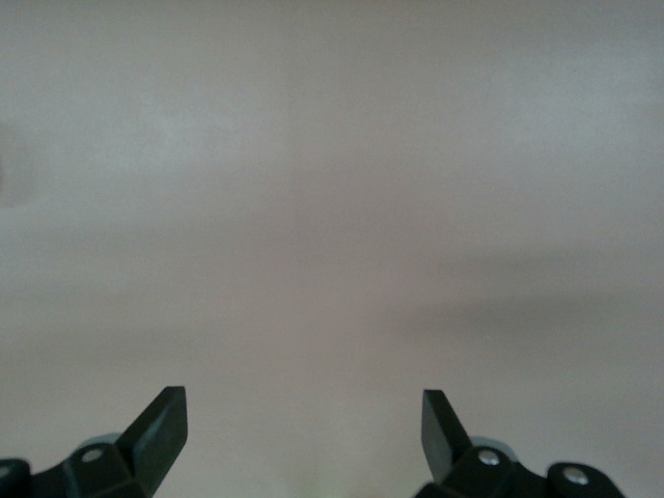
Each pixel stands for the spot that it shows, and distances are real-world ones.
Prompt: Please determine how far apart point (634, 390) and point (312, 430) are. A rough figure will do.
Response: About 50 cm.

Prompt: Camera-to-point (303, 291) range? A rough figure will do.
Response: About 59 cm.

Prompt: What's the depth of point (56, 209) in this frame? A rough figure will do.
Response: About 57 cm.

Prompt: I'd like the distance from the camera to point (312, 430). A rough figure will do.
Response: About 63 cm.

